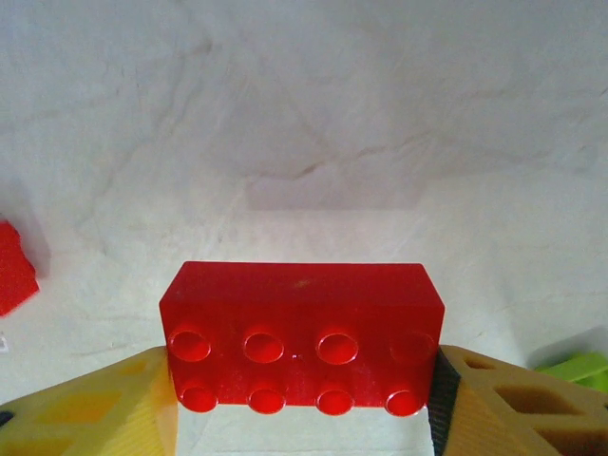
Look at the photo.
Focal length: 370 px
Input: Which direction, right or left, gets the red lego at 336,337 over to the lime-green lego at 583,370?
Output: right
Input: In camera depth, does carrying the red lego at 336,337 to the lime-green lego at 583,370 take it farther from the lens or closer to the lens?
Output: farther
Input: Does the red lego at 336,337 measure narrower than 21 mm? Reply YES or NO.
Output: NO
